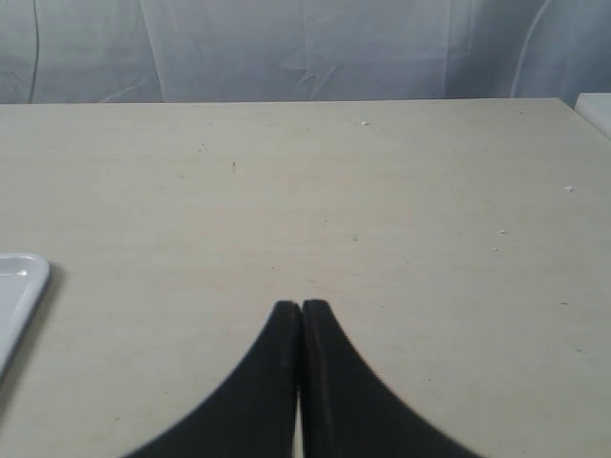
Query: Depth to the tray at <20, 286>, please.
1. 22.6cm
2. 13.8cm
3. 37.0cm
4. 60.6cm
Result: 3
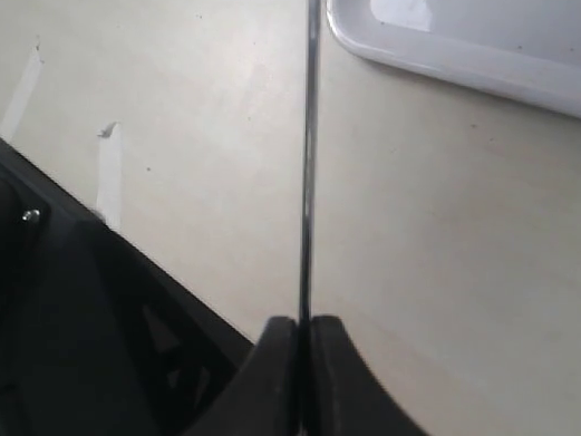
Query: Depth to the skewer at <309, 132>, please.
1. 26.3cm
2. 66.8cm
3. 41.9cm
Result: 1
